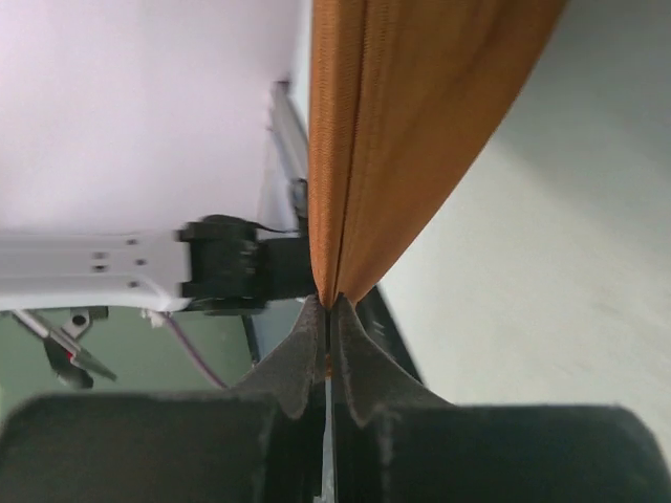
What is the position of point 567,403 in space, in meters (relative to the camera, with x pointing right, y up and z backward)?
(0.017, -0.011, -0.033)

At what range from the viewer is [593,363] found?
0.185m

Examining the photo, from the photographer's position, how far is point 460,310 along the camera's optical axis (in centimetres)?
27.0

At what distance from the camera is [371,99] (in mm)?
108

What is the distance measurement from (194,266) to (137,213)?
0.393 meters

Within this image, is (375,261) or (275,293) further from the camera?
(275,293)

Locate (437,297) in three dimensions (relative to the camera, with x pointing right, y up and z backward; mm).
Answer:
(66, -29, -293)

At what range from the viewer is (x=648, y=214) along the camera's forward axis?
6.31 inches

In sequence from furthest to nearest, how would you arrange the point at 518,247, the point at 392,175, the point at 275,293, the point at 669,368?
1. the point at 275,293
2. the point at 518,247
3. the point at 669,368
4. the point at 392,175

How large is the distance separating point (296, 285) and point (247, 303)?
0.049 metres

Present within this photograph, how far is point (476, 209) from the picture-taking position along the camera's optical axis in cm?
25.0

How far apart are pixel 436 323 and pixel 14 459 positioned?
11.11 inches

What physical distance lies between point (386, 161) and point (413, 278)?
199 mm

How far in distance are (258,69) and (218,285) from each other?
0.351 metres

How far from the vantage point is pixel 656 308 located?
16.0cm

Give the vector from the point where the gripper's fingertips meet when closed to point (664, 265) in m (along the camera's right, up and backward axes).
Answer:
(0.117, 0.012, -0.007)

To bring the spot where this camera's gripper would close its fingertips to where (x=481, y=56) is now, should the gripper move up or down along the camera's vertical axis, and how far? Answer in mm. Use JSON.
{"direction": "up", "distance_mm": 79}

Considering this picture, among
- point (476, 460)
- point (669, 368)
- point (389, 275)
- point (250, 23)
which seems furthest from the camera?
point (250, 23)

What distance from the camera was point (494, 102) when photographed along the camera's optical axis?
0.489 feet

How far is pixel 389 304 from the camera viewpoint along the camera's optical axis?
1.175ft

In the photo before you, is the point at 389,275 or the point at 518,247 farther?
the point at 389,275

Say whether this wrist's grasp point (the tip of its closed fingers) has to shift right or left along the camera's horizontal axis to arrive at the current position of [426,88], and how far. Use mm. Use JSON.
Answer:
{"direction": "right", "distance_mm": 29}

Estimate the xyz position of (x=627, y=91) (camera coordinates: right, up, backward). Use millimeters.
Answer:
(107, 59, -165)

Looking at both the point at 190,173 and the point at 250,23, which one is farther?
the point at 190,173

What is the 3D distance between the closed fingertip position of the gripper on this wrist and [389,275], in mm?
211

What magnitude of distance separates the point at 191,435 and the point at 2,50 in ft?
2.146

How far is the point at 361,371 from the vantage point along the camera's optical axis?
0.085m
